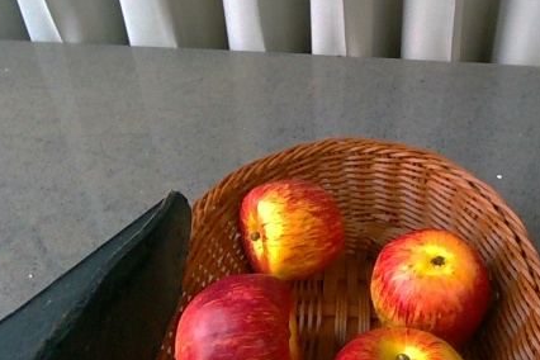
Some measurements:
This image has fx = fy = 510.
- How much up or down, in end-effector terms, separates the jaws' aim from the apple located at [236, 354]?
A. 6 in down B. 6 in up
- A
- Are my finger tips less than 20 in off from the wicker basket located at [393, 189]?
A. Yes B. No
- A
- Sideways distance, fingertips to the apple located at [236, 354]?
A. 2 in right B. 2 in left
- B
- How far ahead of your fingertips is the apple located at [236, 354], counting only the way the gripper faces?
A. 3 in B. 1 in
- A
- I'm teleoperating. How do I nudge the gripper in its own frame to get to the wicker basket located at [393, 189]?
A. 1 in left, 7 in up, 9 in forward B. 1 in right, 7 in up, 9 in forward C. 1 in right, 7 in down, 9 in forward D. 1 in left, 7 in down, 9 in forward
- C
